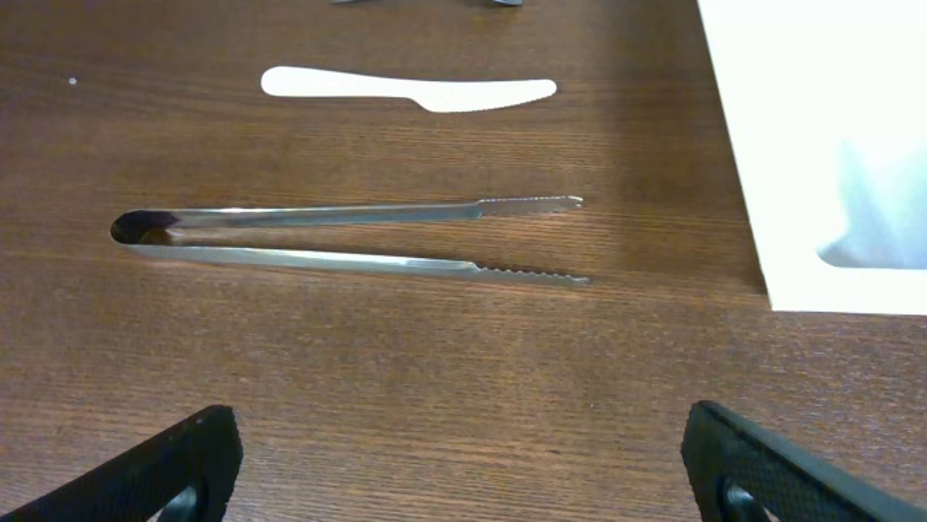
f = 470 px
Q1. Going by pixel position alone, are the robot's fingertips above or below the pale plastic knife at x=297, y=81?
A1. below

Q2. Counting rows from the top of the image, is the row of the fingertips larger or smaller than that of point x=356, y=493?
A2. smaller

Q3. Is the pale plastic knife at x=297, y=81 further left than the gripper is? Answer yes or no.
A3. yes

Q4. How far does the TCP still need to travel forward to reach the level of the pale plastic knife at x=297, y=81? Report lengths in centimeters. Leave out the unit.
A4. 23.3

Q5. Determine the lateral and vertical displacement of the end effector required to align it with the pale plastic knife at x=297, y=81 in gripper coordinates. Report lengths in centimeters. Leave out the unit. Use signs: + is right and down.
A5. [-10.2, -4.5]

